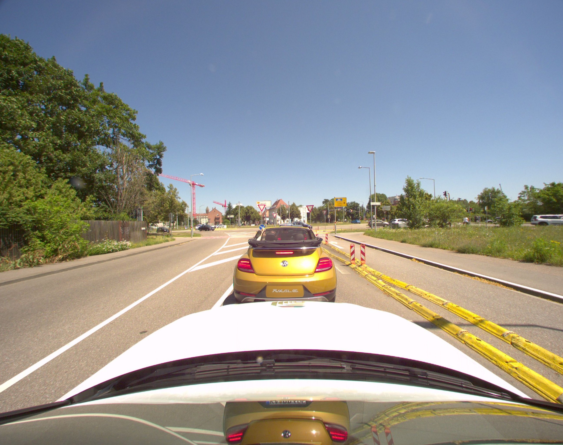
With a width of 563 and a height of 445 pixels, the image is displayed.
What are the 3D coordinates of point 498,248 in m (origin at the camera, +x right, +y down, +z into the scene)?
(7.76, 0.96, 7.68)

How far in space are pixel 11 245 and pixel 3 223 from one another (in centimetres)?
104

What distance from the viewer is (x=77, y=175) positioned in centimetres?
1511

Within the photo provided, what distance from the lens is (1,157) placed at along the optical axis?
10292mm

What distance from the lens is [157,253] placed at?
12543mm

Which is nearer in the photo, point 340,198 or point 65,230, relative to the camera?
point 65,230

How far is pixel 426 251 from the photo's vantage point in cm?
919

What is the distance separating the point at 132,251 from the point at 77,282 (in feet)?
25.9

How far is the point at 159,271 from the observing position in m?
7.29

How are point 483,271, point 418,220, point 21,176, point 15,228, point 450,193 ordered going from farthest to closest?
point 450,193
point 418,220
point 21,176
point 15,228
point 483,271

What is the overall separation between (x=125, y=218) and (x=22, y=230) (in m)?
7.55

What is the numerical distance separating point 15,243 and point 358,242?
17.4 metres

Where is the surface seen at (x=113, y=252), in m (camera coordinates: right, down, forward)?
(-10.74, 1.91, 13.18)

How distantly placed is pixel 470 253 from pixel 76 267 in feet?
52.5

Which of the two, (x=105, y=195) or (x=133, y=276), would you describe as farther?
(x=105, y=195)

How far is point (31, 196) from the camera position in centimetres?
1048

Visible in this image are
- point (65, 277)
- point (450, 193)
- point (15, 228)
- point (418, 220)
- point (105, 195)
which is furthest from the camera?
point (450, 193)

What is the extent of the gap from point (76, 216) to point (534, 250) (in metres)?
19.3

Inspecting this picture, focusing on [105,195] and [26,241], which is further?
[105,195]

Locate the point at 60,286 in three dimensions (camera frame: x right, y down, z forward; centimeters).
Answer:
(-632, 180, 593)

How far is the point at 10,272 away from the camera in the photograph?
25.2 ft

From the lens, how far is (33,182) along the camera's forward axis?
11656 mm

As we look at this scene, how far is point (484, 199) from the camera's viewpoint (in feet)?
241
